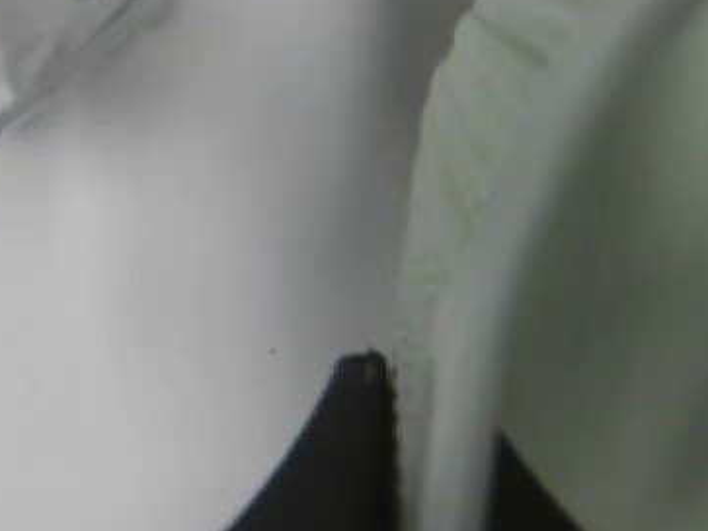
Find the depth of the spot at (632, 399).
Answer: That's 18.4 centimetres.
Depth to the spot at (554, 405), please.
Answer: 18.1 centimetres, roughly.
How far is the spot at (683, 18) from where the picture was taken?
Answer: 16.2 centimetres from the camera.
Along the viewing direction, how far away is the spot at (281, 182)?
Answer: I'd estimate 20.2 centimetres.
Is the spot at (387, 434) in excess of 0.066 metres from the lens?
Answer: Yes.
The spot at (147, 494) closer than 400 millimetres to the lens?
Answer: Yes.
